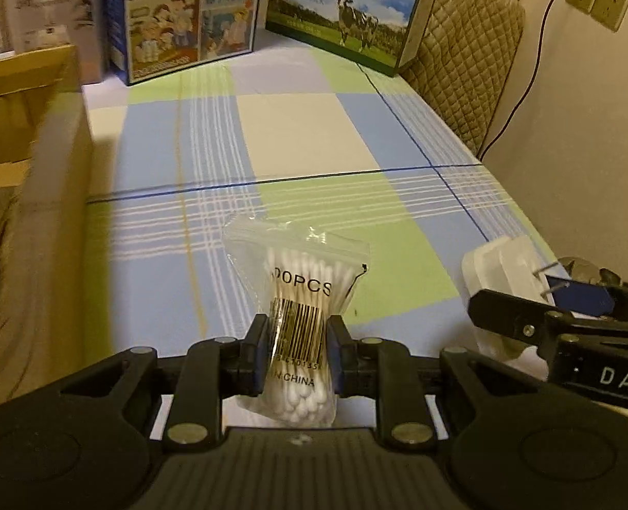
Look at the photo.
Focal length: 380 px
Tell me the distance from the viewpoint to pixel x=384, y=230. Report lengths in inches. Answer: Roughly 14.5 inches from the viewpoint.
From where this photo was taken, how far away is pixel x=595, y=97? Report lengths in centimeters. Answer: 64.7 centimeters or so.
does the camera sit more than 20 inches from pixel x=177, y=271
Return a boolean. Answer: False
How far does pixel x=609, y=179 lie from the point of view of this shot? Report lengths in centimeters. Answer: Close to 67.2 centimeters.
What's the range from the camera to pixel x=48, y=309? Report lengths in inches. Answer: Looks like 7.1 inches.
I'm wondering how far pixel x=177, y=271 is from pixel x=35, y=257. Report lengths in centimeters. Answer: Roughly 13.8 centimeters in a straight line.
